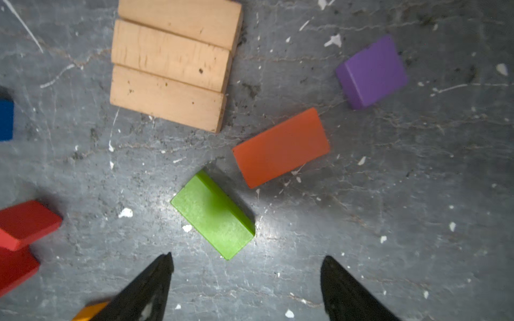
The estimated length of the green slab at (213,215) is 6 cm.
